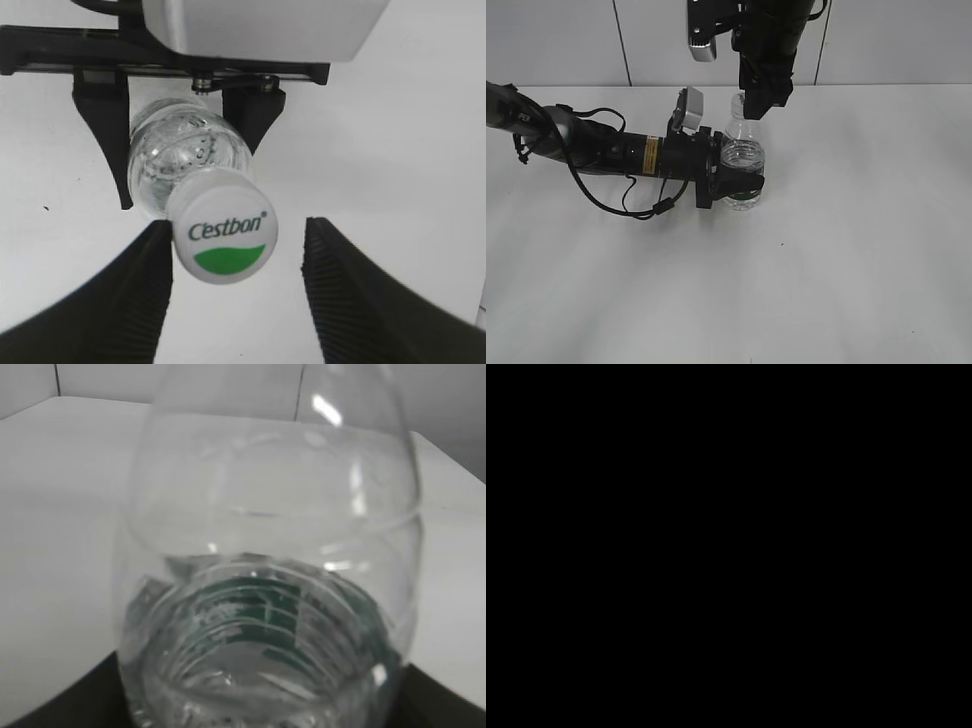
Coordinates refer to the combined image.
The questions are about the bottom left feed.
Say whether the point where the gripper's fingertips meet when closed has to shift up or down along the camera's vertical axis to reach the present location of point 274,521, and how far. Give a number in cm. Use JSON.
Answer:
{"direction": "up", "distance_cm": 4.7}

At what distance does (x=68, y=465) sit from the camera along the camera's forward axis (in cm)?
40.6

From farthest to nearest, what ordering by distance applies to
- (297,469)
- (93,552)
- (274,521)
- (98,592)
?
(297,469)
(274,521)
(93,552)
(98,592)

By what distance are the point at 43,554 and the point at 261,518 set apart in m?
0.180

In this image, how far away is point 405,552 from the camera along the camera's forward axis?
31.5 centimetres

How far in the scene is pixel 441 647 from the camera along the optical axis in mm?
213

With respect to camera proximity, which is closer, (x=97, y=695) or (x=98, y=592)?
(x=97, y=695)

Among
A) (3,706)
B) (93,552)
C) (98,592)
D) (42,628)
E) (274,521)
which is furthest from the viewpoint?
(274,521)

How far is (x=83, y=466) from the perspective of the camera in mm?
406

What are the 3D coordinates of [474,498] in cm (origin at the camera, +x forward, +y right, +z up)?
(40.8, 25.0, 3.8)

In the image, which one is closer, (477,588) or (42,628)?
(42,628)

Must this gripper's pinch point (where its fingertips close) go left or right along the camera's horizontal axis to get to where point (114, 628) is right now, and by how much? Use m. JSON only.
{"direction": "left", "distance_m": 0.074}

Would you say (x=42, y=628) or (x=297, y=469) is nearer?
(x=42, y=628)

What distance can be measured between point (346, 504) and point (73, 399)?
1.723 ft

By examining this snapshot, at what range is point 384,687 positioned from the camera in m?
0.083

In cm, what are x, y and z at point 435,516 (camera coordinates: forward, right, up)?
(36.6, 18.7, 1.7)

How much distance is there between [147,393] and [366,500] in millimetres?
450

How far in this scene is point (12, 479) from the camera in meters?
0.362

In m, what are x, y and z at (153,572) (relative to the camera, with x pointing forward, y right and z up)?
(0.257, -0.062, -0.027)

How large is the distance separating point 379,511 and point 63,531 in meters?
0.290

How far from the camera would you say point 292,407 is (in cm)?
64.3

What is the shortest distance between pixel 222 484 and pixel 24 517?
7.36 inches

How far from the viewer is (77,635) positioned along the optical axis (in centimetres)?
20.2

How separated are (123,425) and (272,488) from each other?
0.893 ft

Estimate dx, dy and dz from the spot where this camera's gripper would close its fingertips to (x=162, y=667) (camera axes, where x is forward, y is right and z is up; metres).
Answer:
(-0.011, -0.026, -0.003)

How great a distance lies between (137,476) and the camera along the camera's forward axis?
0.398 meters

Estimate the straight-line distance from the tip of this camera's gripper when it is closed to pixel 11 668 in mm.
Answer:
132
